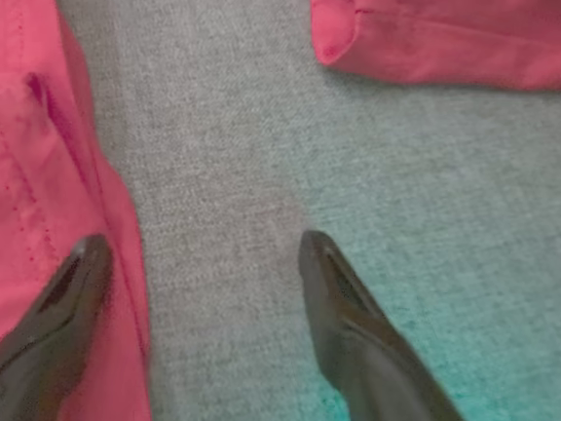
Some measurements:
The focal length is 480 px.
what is distance of pixel (110, 377) to the camera
[inches] No need to be exact. Write numbers in words.
Answer:
three inches
For this image, determine the depth of pixel (76, 298). [inches] No need to be exact. Write numbers in words.
Answer:
three inches
Ranking pixel (11, 229) and pixel (336, 83) by distance from the camera, which comes out farther?
Answer:
pixel (336, 83)
Report the depth value at pixel (107, 389). [inches] No need to be exact. Write numbers in words.
Answer:
three inches
I'm checking: pixel (265, 168) further than 3 inches from the camera?
Answer:
yes
